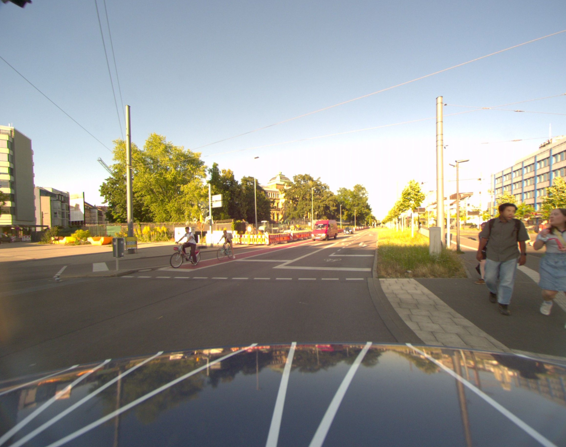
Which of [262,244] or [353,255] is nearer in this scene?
[353,255]

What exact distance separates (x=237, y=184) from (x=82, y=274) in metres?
55.3

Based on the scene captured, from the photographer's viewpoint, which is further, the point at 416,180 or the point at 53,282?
the point at 416,180

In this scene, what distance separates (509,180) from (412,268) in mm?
84000

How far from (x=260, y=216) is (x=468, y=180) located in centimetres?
5758

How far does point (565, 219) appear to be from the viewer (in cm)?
296

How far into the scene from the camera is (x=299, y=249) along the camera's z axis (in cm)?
1710

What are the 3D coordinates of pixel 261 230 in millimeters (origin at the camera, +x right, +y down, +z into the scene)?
(-3953, 1343, 41792)

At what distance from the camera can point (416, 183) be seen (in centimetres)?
1947

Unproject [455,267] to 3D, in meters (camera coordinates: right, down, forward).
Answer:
(5.66, 1.43, 6.96)

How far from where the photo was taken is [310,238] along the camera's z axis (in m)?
32.3

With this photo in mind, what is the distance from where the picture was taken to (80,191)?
4537 cm

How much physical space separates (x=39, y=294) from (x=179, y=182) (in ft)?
149

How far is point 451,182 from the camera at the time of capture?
13.2 m

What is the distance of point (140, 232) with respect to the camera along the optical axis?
30.6m

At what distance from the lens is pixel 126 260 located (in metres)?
14.0

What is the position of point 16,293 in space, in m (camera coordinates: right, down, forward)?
(-7.75, 2.05, 6.86)

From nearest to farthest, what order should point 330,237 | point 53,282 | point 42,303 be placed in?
point 42,303 < point 53,282 < point 330,237

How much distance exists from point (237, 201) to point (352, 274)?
58565 mm

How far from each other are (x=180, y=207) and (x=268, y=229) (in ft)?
63.9

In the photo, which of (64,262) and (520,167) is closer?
(64,262)

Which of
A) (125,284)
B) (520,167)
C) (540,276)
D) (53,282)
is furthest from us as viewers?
(520,167)

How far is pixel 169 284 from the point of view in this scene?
7.11 meters
